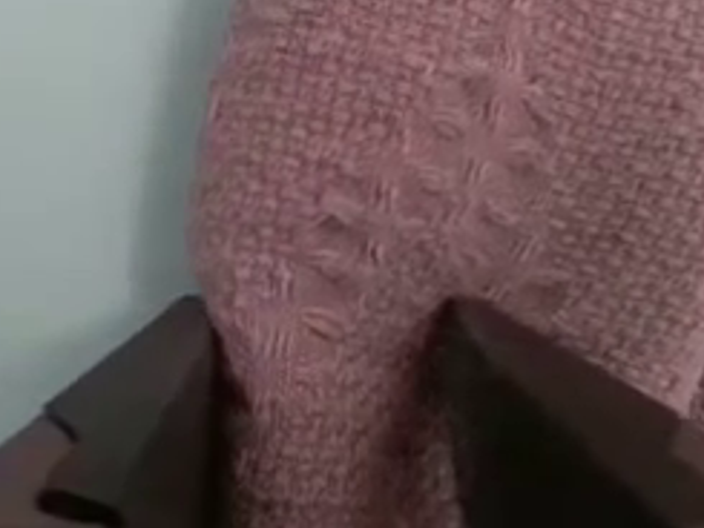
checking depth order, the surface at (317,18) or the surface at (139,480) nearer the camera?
surface at (139,480)

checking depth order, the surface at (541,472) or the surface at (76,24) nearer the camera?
surface at (541,472)

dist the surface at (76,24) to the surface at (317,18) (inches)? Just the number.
1.5

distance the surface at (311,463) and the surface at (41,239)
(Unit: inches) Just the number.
1.8

